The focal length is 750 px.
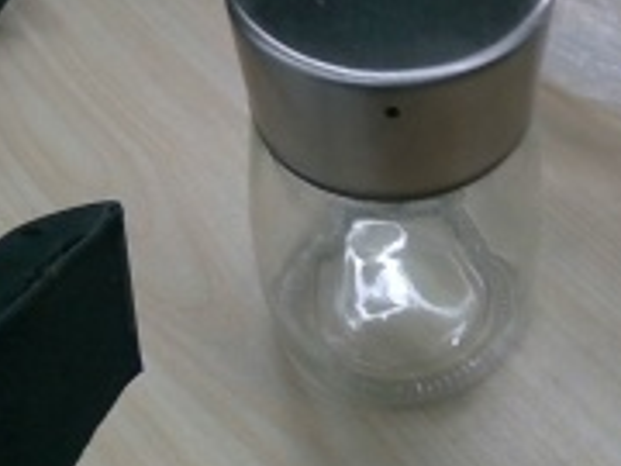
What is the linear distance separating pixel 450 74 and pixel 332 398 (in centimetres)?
11.0

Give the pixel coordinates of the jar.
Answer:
(395, 112)

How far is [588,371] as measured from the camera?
186mm

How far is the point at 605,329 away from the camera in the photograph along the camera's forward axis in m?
0.19

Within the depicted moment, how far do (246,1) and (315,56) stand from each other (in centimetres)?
1.5

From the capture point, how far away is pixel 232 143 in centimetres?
23.7

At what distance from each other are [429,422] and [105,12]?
0.606 feet

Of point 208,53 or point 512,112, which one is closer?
point 512,112

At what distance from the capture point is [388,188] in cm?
11.9

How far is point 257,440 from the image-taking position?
7.37 inches

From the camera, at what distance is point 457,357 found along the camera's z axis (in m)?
0.19

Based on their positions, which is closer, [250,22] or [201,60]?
[250,22]

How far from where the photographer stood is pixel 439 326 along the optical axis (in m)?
0.20

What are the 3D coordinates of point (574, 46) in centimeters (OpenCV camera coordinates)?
(7.8, -5.5, 21.1)

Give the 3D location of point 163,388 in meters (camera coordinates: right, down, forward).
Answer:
(-0.036, 0.038, 0.197)

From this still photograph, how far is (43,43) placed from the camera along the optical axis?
268 mm

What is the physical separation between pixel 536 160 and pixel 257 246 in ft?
0.28
